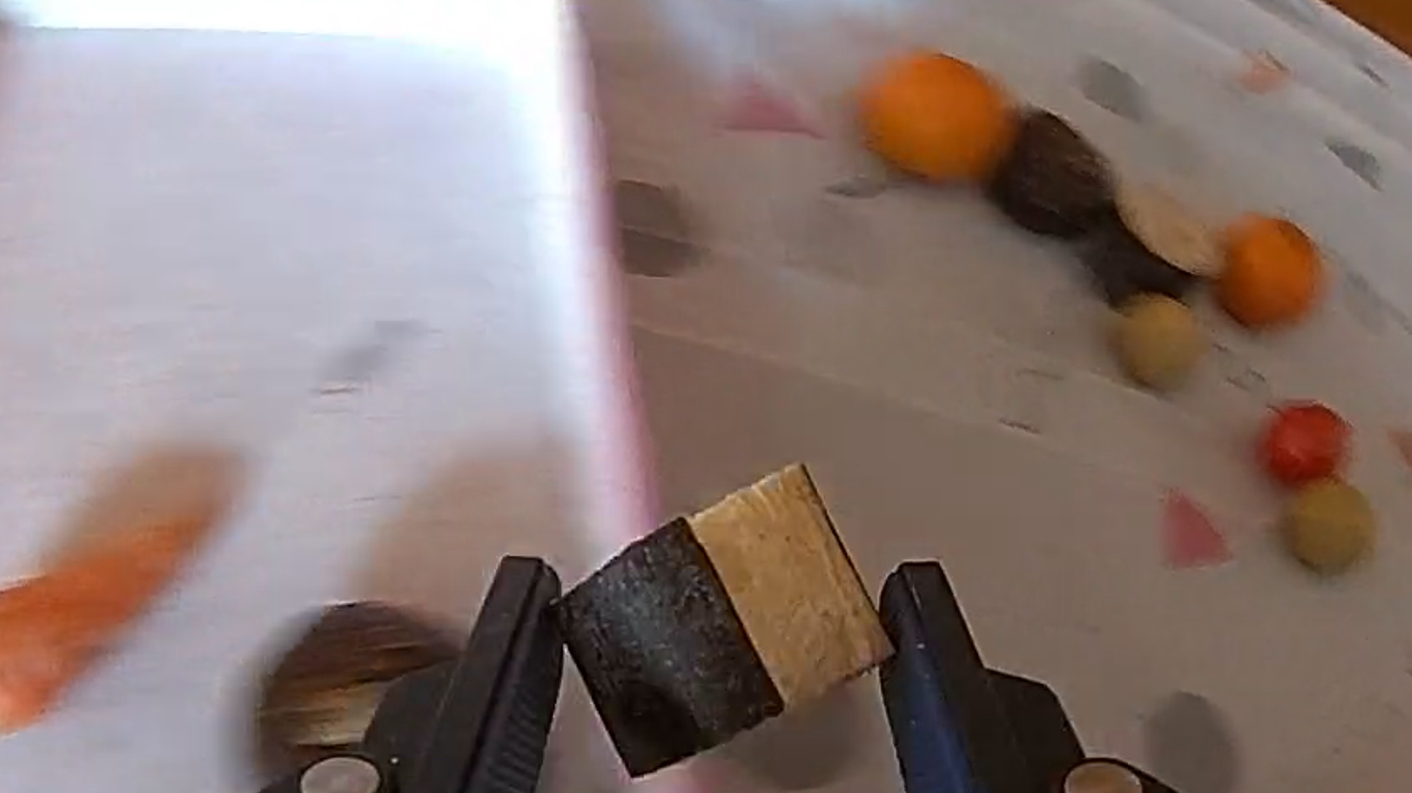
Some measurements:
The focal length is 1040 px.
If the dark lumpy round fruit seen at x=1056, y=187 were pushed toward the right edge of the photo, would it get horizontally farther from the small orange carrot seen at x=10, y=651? Yes
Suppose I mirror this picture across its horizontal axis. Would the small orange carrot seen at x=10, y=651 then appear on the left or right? Left
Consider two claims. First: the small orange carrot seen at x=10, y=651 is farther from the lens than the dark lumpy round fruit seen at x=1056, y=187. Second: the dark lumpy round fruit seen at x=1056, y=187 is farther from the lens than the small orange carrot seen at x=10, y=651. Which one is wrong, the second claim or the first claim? The first claim
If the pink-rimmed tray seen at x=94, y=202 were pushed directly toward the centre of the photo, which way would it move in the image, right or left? Right
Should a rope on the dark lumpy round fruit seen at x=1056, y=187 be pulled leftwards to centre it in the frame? Yes
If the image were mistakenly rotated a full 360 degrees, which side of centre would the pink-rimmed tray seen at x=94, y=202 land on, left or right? Left
